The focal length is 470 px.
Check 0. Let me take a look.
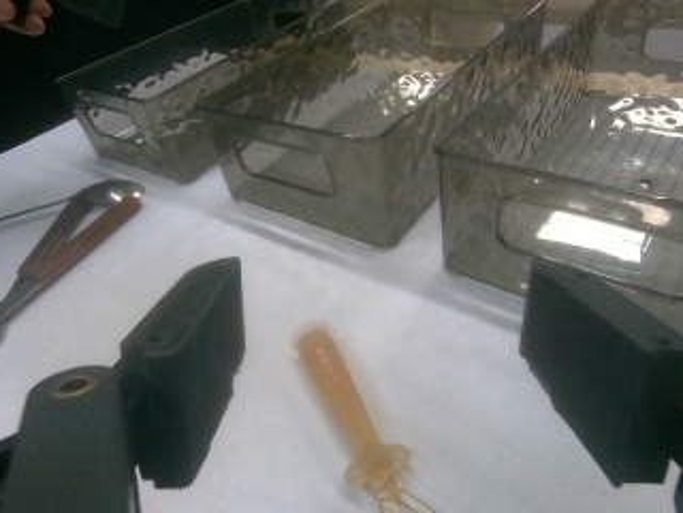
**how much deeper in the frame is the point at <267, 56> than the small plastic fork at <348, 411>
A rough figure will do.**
22 cm.

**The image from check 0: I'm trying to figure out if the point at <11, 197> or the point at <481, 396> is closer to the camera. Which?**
The point at <481, 396>.

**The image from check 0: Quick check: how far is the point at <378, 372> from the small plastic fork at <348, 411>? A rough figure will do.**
3 cm.

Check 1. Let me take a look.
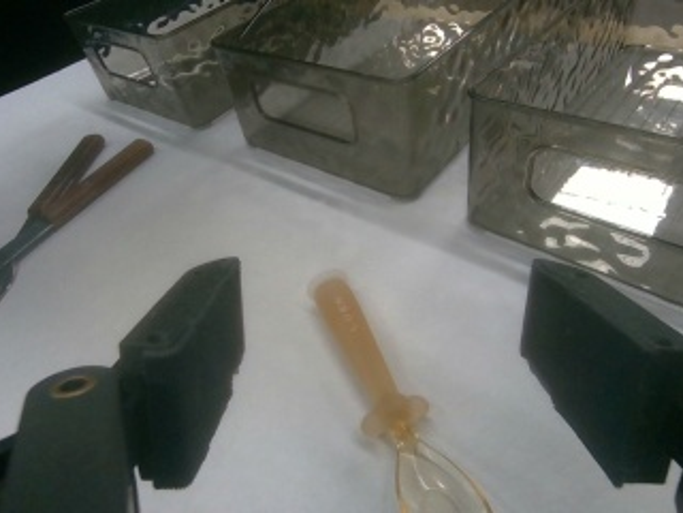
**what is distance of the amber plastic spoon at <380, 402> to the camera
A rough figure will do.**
18 cm.

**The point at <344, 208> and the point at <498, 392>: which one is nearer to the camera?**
The point at <498, 392>.

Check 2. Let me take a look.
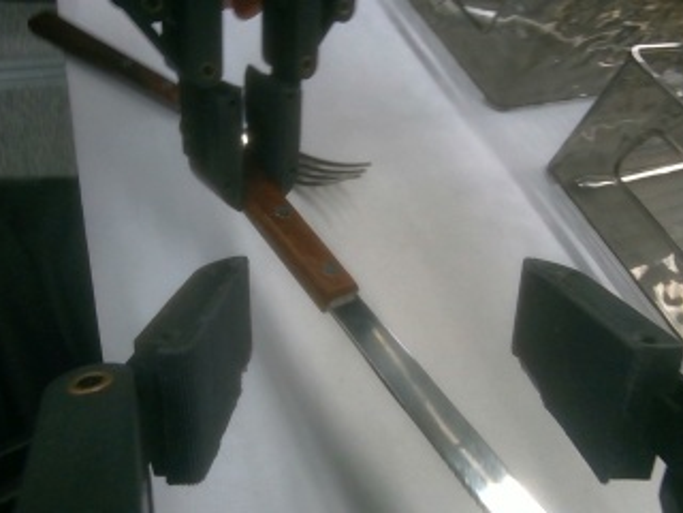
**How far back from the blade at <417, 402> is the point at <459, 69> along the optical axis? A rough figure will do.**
19 cm.

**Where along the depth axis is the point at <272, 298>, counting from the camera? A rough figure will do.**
19 cm.

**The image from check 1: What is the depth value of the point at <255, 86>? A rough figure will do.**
30 cm.

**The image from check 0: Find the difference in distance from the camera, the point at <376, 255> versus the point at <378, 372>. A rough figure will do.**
6 cm.

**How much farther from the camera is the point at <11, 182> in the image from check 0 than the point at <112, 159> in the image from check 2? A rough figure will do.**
23 cm.

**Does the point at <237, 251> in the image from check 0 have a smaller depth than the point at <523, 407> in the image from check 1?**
No.

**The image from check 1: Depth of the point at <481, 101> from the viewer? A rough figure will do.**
20 cm.

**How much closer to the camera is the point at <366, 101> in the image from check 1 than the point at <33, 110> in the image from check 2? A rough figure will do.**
85 cm.

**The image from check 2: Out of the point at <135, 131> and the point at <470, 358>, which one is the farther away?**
The point at <135, 131>.

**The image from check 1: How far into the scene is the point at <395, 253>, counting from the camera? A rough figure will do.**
25 cm.

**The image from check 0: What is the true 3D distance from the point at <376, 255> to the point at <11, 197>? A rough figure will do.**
36 cm.

